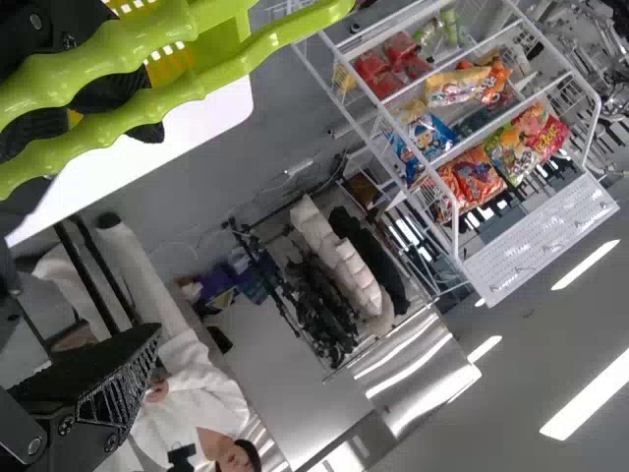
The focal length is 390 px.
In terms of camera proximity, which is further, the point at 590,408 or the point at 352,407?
the point at 352,407

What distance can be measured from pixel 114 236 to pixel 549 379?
3.776 meters

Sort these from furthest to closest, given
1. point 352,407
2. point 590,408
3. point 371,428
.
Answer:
point 352,407 > point 371,428 > point 590,408

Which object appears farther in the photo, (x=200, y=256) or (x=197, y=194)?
(x=200, y=256)

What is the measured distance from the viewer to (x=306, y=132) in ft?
9.248

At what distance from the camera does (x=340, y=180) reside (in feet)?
12.977

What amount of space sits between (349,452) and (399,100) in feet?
10.341

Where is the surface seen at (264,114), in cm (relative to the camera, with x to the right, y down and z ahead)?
(-30.1, -72.5, 237.7)

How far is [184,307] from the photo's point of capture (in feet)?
11.759

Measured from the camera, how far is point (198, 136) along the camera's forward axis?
783 mm

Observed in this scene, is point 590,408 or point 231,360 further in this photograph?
point 231,360

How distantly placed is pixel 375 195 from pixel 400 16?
2407mm

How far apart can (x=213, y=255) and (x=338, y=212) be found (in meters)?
1.297

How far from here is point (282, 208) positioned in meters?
3.711

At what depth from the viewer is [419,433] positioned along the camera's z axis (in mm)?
3809

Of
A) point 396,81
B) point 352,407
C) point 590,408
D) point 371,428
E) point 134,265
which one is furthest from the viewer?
point 352,407

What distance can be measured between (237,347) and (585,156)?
4074 mm

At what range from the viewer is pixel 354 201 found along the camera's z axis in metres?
3.919

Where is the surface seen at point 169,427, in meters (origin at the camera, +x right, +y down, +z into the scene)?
(-0.709, 0.960, 1.883)

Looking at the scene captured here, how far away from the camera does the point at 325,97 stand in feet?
8.526

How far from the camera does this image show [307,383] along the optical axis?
4486 millimetres

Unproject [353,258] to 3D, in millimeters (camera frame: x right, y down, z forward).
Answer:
(317, 207, 3103)

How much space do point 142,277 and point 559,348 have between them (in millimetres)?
4023
